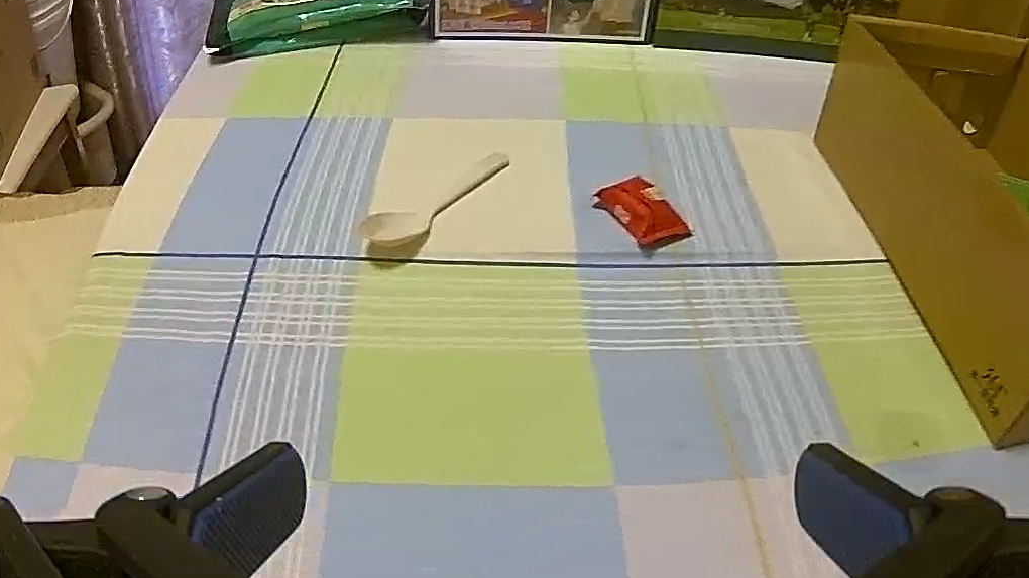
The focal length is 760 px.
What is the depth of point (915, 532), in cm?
8.6
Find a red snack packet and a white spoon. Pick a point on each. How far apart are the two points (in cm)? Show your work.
Red snack packet: pixel (634, 202), depth ≈ 53.4 cm
White spoon: pixel (392, 229), depth ≈ 50.1 cm
Offset across the image ≈ 16.7 cm
Depth offset = 53.4 - 50.1 = 3.3 cm
Straight-line distance = √(offset across the image² + depth offset²) = √(16.7² + 3.3²) = 17.0 cm
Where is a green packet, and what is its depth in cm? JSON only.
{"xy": [347, 1], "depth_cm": 67.7}
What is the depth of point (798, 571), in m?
0.347
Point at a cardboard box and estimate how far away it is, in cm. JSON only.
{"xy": [998, 293], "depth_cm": 40.6}
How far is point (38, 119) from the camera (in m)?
1.168
